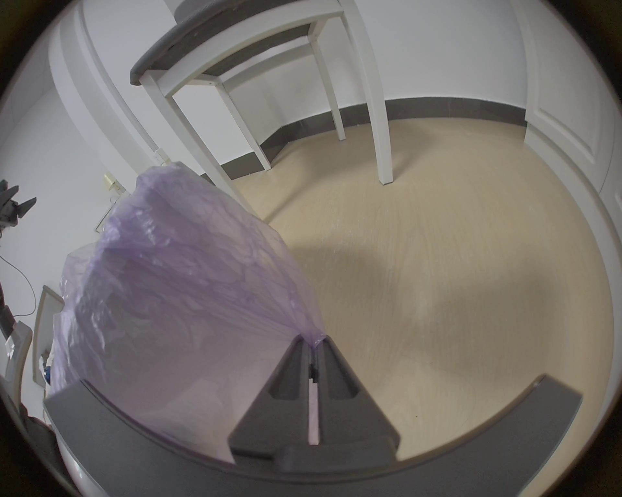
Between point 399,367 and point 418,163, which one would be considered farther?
point 418,163

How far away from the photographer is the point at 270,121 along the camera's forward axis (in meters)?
0.669

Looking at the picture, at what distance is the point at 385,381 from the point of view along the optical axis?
6.30 inches

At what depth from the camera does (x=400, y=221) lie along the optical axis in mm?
282

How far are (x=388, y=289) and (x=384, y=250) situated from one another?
0.223ft

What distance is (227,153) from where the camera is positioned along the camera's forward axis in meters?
0.634

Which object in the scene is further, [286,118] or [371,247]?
[286,118]

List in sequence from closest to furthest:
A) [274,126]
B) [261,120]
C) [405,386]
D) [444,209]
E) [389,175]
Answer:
[405,386], [444,209], [389,175], [261,120], [274,126]

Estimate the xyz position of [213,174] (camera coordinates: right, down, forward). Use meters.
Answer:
(-0.193, -0.148, 0.287)

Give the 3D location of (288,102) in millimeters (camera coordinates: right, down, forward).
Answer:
(-104, -687, 630)

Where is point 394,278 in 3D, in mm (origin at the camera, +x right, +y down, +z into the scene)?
(124, 44, 230)

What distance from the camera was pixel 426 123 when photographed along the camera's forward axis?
489 mm

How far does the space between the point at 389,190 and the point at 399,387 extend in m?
0.356

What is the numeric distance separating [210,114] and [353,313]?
814 mm

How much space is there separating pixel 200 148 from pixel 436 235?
444mm

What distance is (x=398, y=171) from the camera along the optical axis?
36.7 cm

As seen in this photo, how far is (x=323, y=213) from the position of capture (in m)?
0.366

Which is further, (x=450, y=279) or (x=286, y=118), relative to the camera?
(x=286, y=118)

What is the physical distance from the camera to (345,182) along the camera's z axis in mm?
408

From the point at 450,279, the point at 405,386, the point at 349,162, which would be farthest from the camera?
the point at 349,162

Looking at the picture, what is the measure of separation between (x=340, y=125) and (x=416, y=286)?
2.040ft

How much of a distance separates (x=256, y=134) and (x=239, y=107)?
0.133m

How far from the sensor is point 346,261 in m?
0.277
